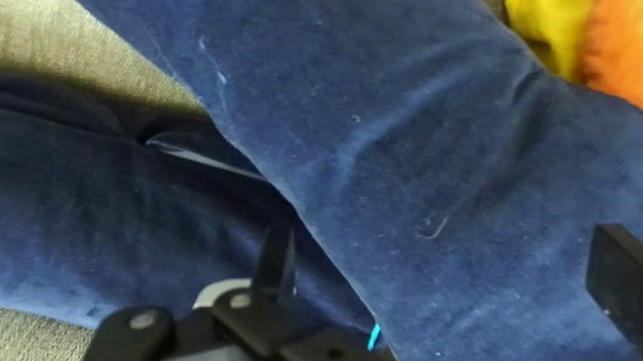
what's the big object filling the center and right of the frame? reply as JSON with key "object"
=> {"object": "pillow"}
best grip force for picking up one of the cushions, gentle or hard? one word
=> gentle
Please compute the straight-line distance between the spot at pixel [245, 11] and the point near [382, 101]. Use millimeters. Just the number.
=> 72
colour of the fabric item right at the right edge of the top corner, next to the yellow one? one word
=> orange
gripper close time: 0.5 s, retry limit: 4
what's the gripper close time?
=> 0.5 s
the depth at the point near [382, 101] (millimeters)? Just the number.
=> 234
